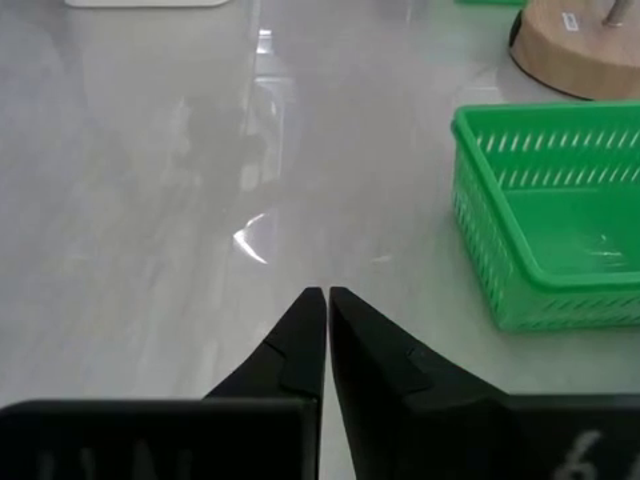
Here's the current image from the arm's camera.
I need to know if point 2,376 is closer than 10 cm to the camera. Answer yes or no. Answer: no
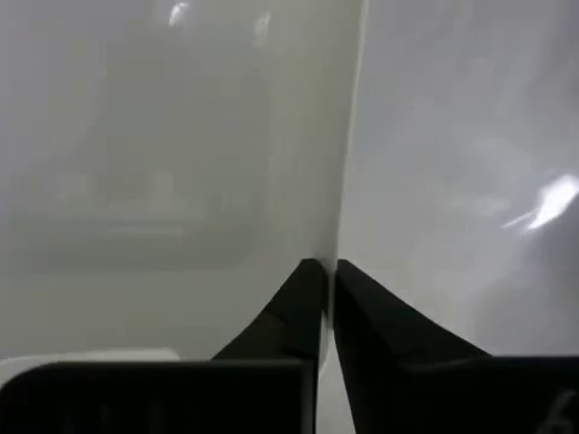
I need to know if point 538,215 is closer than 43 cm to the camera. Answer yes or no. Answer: yes
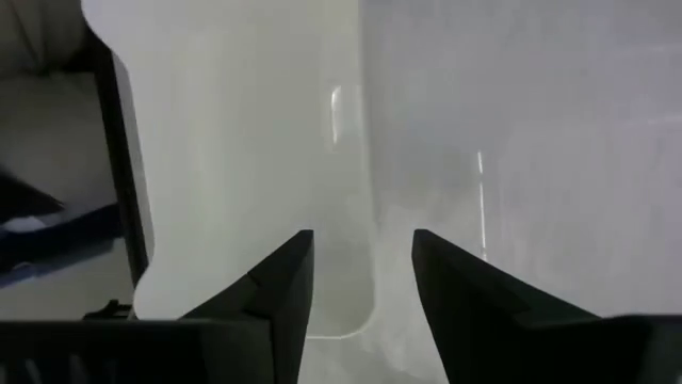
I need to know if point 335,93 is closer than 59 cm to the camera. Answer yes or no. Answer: yes
